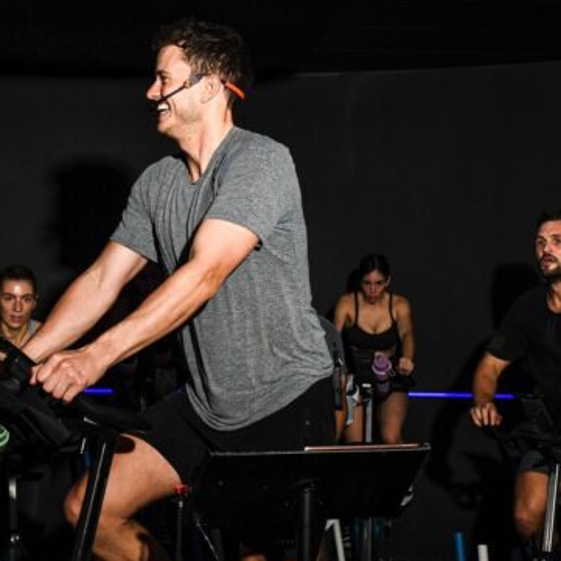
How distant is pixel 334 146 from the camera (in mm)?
7983

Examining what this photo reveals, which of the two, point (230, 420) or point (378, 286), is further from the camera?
point (378, 286)

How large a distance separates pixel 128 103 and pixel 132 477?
17.5ft

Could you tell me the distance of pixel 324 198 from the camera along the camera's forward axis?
802 centimetres

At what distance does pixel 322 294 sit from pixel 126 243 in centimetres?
510

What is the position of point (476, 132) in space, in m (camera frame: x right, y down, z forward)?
(1.28, -0.97, 7.73)

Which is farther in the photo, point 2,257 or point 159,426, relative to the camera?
point 2,257

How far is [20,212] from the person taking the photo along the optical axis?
764cm

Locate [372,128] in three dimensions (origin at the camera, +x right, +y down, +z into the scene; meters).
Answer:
(0.62, -1.03, 7.93)

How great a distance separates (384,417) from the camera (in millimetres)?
6809

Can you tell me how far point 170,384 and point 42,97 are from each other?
2969 mm

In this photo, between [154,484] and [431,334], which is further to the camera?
[431,334]

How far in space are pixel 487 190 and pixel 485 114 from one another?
0.50 metres

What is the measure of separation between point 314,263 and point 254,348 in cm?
531

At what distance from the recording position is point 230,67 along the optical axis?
2742mm

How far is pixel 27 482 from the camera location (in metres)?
5.93

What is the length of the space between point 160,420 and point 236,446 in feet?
0.73

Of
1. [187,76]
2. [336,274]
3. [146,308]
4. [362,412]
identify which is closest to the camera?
[146,308]

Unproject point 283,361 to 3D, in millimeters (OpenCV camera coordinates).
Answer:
(6, 185, 2696)

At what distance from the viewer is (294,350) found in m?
2.70

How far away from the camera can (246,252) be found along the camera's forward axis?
242cm

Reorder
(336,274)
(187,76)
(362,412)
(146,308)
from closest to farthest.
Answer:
(146,308), (187,76), (362,412), (336,274)

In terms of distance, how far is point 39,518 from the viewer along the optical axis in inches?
248
